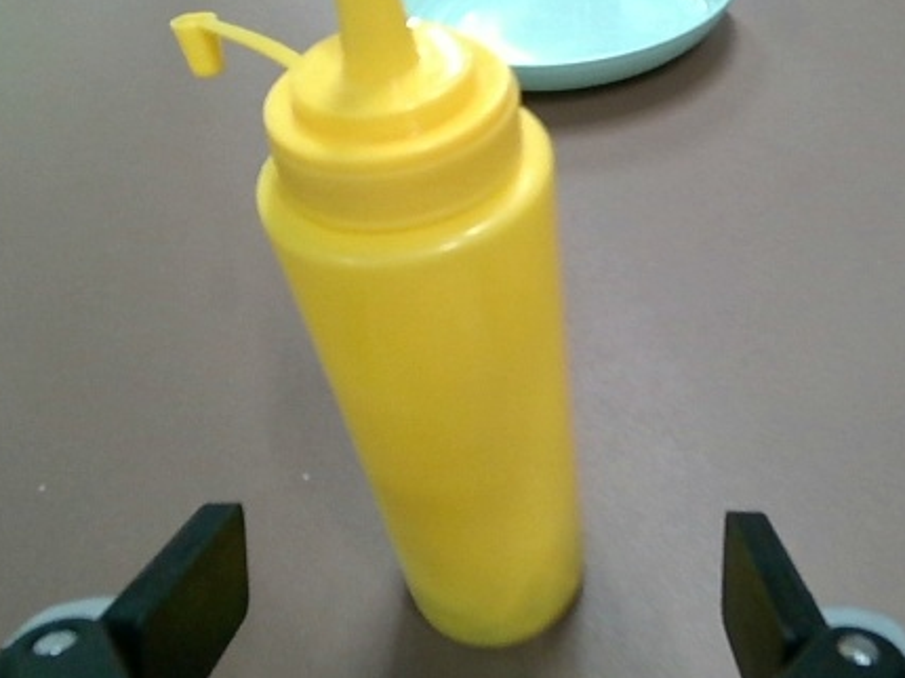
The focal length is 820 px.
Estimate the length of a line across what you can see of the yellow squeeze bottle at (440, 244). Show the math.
Actual span ≈ 4.4 cm
Endpoints: (296, 305), (554, 196)
Span in the image = √((554 - 296)² + (305 - 196)²) = 280 px
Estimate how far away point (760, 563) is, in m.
0.126
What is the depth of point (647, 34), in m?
0.428
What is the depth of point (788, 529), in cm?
22.1
